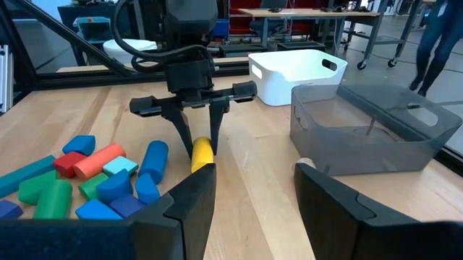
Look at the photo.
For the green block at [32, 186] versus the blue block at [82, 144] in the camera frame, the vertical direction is down.
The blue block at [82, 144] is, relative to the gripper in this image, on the left.
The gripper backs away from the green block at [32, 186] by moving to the right.
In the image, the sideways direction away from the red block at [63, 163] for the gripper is right.
